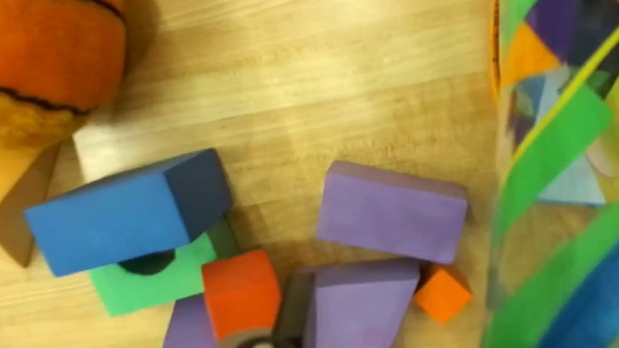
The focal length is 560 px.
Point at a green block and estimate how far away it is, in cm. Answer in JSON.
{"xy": [127, 290], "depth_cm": 31.2}
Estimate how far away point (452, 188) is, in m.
0.306
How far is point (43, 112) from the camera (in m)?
0.252
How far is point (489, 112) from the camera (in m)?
0.306
